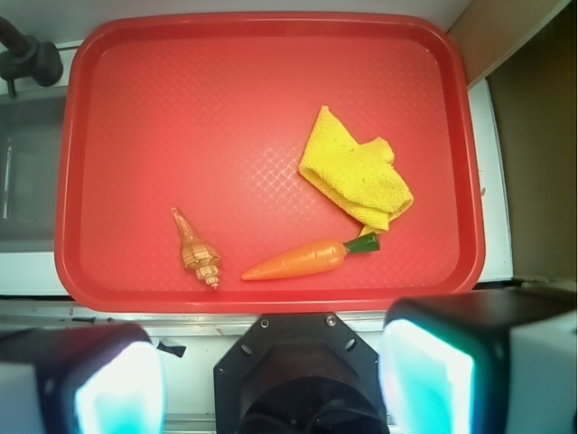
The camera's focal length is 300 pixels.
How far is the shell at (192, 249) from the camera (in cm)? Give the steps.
Real size ≈ 2.5 cm
Opposite edges: (182, 260), (203, 240)
Apparent size = √((203 - 182)² + (260 - 240)²) = 29 px
Distance = focal length × real size / apparent size = 300 × 2.5 / 29 = 25.9 cm
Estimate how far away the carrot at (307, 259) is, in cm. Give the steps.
Real size ≈ 12.7 cm
Opposite edges: (244, 272), (379, 245)
Apparent size = √((379 - 244)² + (272 - 245)²) = 138 px
Distance = focal length × real size / apparent size = 300 × 12.7 / 138 = 27.6 cm
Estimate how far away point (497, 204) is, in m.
0.30
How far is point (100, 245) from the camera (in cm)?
28.5
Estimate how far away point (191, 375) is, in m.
0.28
